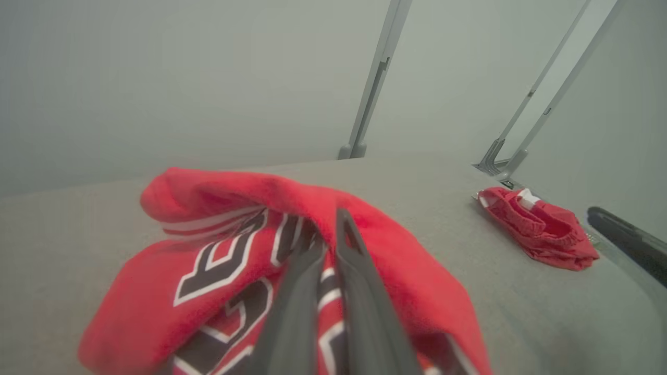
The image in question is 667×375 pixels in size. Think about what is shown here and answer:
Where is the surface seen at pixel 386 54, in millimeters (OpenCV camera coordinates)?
(149, -341, 682)

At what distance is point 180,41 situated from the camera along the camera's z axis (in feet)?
1.403

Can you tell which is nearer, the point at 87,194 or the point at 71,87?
the point at 87,194

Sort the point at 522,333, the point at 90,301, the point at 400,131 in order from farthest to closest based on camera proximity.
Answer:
the point at 400,131, the point at 522,333, the point at 90,301

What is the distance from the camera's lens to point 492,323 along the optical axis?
9.56 inches

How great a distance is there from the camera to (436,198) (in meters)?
0.424

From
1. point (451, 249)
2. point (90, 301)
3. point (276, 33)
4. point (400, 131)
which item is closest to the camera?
point (90, 301)

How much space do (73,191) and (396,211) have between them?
38.8cm

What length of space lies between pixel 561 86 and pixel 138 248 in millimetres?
1497

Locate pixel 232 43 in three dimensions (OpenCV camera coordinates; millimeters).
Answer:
(-183, -258, 472)

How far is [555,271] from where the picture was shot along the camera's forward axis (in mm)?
334

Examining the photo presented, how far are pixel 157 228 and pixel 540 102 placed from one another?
1.480m

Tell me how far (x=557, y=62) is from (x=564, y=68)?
0.124ft

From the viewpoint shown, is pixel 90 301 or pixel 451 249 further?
pixel 451 249

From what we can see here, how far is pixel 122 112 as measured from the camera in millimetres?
451

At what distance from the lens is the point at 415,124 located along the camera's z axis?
0.918 m

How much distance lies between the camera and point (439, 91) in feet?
2.853

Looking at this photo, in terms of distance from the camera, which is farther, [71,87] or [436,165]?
[436,165]

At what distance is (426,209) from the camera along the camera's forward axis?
1.269 feet

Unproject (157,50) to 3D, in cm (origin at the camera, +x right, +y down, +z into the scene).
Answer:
(-29.0, -22.0, 41.9)

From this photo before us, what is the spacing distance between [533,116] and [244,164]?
1.292 metres

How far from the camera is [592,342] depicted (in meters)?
0.261

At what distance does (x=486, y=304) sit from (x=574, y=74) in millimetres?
1275
